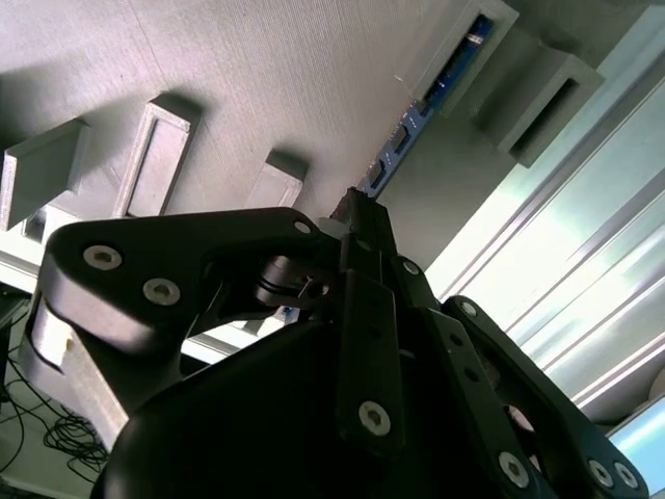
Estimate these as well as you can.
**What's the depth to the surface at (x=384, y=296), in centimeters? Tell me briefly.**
9.7 centimeters.

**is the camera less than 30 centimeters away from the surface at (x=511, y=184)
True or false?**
true

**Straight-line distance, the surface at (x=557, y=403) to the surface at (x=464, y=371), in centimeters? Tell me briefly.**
About 2.8 centimeters, straight-line.

